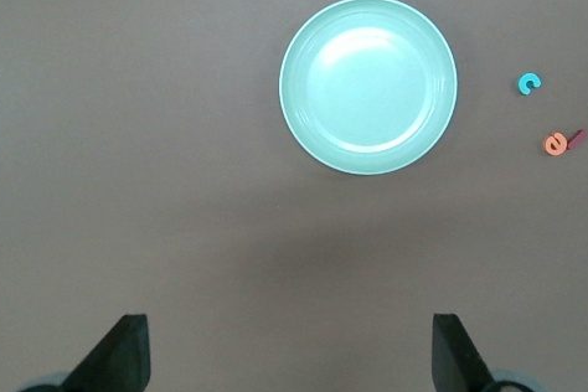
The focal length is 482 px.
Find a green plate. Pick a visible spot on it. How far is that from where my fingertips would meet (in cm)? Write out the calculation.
Where the fingertips would meet: pixel (292, 324), depth ≈ 16.4 cm
Green plate: pixel (369, 86), depth ≈ 54.8 cm
Ahead = object depth − fingertip depth = 54.8 − 16.4 = 38.4 cm
Right of the fingertips ≈ 6.3 cm
Down from the fingertips ≈ -12.7 cm
Total distance = √(ahead² + right² + down²) = √(38.4² + 6.3² + (-12.7)²) = 40.9 cm
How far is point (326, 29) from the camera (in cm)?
53.6
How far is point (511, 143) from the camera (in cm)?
56.5
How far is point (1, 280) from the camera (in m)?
0.593
